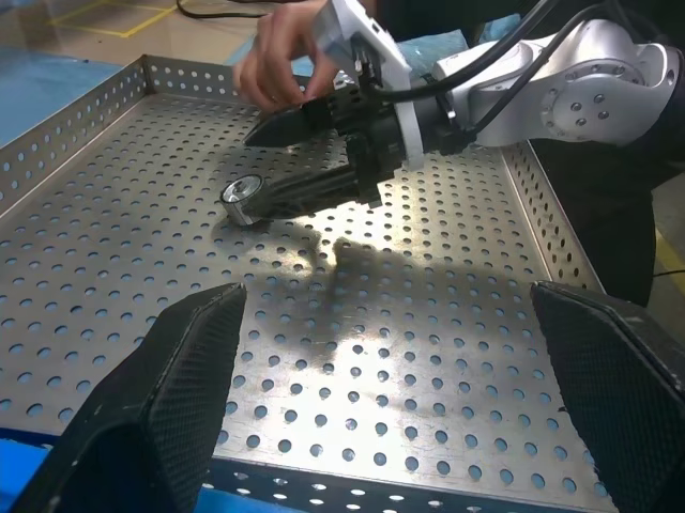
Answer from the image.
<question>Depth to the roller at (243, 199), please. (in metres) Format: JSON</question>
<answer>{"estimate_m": 0.297}</answer>
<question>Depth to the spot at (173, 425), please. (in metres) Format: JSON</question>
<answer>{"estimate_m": 0.065}</answer>
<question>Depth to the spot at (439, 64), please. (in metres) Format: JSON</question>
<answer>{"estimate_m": 0.261}</answer>
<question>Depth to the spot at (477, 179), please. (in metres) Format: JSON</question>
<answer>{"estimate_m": 0.388}</answer>
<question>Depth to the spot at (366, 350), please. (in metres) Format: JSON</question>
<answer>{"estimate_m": 0.236}</answer>
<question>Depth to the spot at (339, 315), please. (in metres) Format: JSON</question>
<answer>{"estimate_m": 0.253}</answer>
